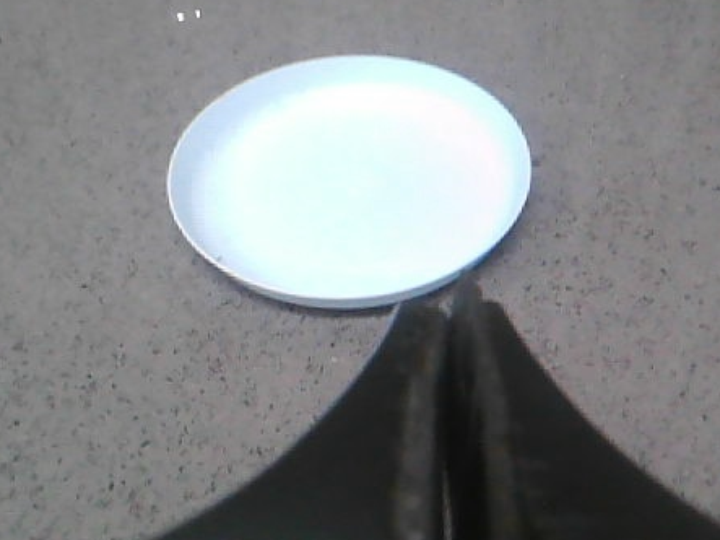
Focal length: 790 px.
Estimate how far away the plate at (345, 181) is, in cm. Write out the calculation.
Physical size ≈ 18.0 cm
Edge pixels: (168, 182), (529, 182)
Size in the image = 529 - 168 = 361 px
Distance = focal length · physical size / size in the image = 790 · 18.0 / 361 = 39.4 cm
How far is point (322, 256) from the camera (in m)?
0.387
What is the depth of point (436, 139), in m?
0.452
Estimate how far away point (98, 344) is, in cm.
34.8
